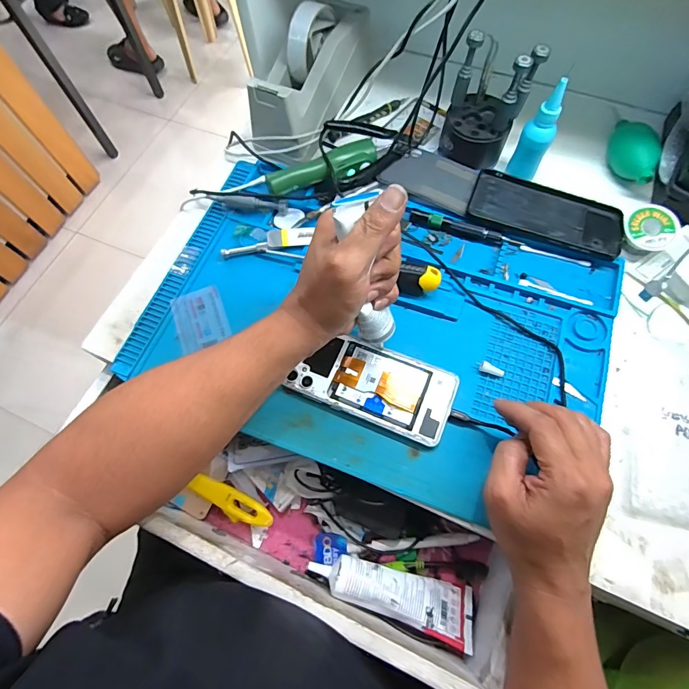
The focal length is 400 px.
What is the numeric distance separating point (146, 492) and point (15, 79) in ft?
4.815

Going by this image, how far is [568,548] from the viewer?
0.912 ft

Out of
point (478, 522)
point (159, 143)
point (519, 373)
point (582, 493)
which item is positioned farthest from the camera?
point (159, 143)

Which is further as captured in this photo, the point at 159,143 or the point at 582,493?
the point at 159,143

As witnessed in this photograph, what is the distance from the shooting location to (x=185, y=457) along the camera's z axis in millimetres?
311

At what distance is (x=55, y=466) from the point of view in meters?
0.287

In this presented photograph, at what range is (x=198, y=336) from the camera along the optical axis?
429 millimetres

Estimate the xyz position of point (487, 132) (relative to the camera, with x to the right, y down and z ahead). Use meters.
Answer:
(0.166, -0.248, 0.465)

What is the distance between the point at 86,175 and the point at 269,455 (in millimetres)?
1519

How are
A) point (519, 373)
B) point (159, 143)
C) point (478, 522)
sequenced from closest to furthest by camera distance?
point (478, 522) < point (519, 373) < point (159, 143)

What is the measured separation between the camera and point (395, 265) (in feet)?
1.090

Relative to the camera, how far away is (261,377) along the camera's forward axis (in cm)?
32.3

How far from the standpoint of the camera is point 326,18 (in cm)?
48.5

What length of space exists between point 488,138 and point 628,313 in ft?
0.826

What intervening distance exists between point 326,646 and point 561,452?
0.273 meters

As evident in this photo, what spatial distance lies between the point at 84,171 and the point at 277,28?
50.59 inches

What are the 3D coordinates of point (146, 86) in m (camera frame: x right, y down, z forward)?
(-0.851, -1.111, 1.715)

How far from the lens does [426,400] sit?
1.271 ft

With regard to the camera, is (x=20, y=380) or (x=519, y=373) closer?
(x=519, y=373)

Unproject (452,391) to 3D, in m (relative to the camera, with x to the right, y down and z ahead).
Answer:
(0.105, 0.046, 0.390)

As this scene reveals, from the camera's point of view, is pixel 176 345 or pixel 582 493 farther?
pixel 176 345

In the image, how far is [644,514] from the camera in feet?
1.142

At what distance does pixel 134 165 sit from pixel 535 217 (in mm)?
1644
